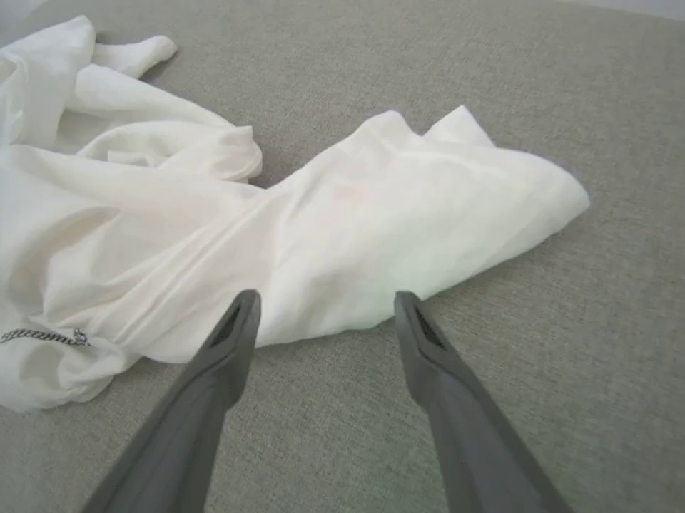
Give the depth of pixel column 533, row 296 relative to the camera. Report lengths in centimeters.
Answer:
14.8 cm
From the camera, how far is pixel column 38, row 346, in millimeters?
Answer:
142 mm
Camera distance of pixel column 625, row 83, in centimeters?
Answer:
20.2 cm
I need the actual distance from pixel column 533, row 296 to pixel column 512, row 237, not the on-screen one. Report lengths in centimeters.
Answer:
3.5 cm
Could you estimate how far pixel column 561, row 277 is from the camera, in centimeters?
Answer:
15.0 cm
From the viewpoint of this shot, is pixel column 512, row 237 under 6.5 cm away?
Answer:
no
